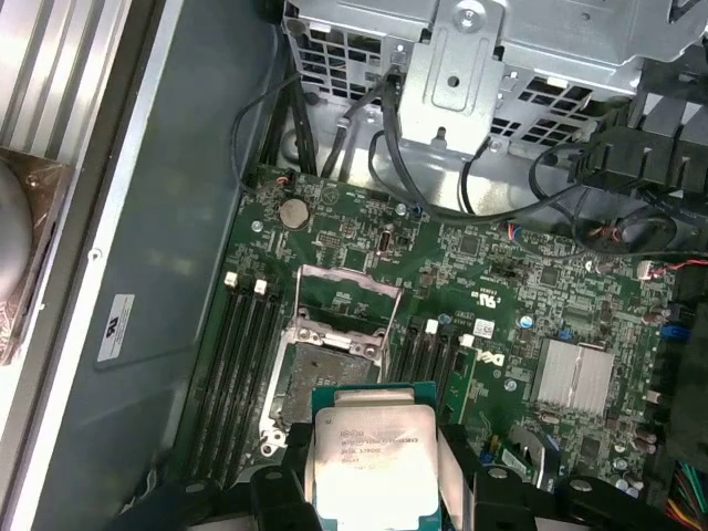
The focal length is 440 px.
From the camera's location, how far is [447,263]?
0.303m

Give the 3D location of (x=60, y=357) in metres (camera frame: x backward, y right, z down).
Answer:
(-0.155, -0.104, 0.031)

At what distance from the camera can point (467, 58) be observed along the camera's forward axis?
22.8 cm

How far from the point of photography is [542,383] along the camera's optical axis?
28.4 cm

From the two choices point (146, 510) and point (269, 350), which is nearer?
point (146, 510)

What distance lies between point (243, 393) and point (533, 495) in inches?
8.89

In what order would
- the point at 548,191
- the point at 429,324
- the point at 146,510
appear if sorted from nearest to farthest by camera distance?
the point at 146,510
the point at 429,324
the point at 548,191

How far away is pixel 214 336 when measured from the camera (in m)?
0.302

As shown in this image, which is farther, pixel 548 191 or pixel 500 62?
pixel 548 191

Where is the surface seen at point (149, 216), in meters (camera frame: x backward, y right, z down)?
(-0.195, -0.090, -0.024)

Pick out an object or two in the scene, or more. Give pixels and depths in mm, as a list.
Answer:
- cpu cover (349, 297): 302 mm

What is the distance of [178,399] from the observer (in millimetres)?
294

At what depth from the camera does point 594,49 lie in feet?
0.744

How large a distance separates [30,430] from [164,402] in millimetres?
121

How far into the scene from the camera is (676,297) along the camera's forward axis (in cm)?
29.6

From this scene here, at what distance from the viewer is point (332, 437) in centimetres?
15.4

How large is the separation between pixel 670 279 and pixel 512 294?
110 mm

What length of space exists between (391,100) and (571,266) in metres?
0.169
